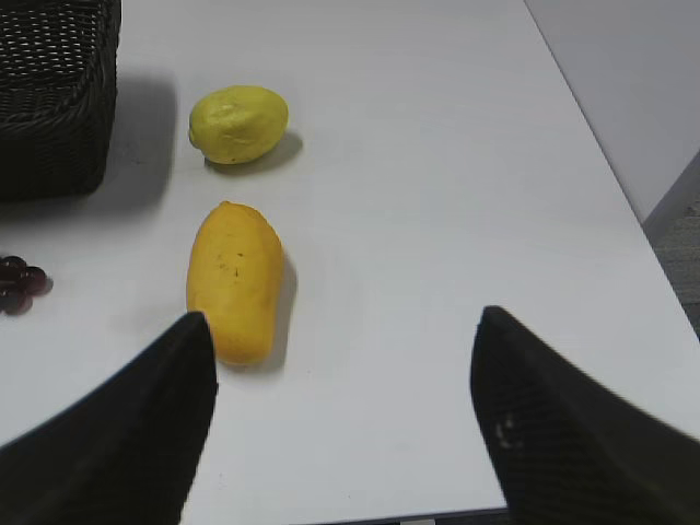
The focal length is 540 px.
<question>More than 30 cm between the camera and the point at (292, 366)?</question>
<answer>yes</answer>
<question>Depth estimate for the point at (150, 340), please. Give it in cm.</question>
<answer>roughly 37.1 cm</answer>
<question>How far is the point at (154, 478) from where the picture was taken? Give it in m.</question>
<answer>roughly 0.087 m</answer>
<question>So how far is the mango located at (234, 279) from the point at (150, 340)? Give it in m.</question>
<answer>roughly 0.085 m</answer>
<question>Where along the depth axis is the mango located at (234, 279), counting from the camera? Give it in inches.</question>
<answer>roughly 13.3 in</answer>
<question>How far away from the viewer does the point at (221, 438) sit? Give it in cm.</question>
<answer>roughly 33.1 cm</answer>
